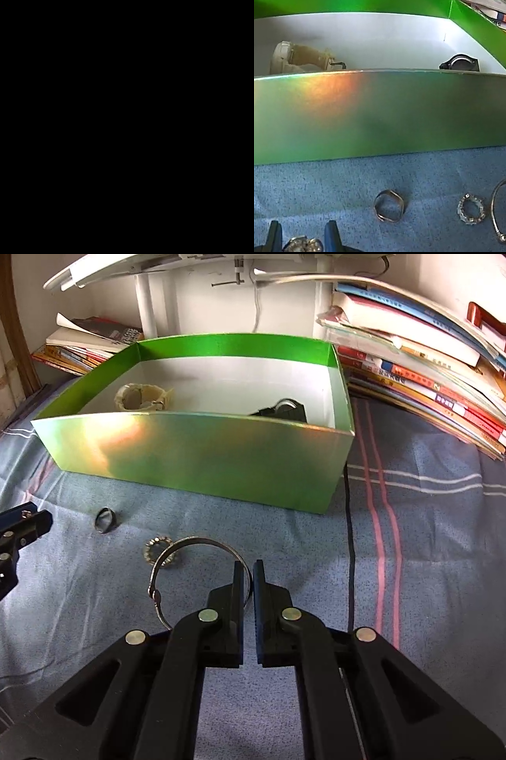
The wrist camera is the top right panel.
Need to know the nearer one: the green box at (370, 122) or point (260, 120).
point (260, 120)
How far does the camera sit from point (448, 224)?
161mm
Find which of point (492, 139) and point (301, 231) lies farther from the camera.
point (492, 139)
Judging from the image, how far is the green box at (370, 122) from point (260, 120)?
66mm
